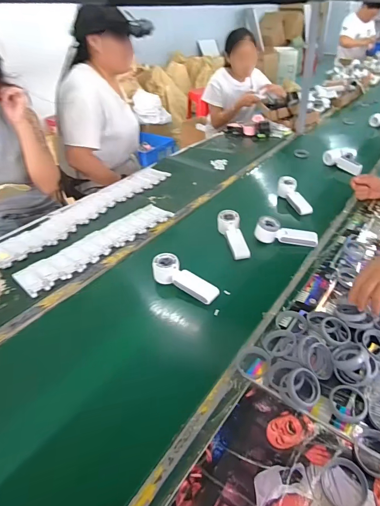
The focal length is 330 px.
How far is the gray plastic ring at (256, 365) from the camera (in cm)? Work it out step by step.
Edges: (254, 346), (254, 380)
Real size: about 6.1 cm
Apparent size = 380 - 346 = 34 px
Distance from the camera = focal length * real size / apparent size = 330 * 6.1 / 34 = 59.2 cm
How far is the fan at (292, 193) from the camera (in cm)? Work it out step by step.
Edges: (280, 177), (303, 215)
Real size: about 14.6 cm
Apparent size = sqrt((303 - 280)^2 + (215 - 177)^2) = 44 px
Distance from the camera = focal length * real size / apparent size = 330 * 14.6 / 44 = 109.5 cm
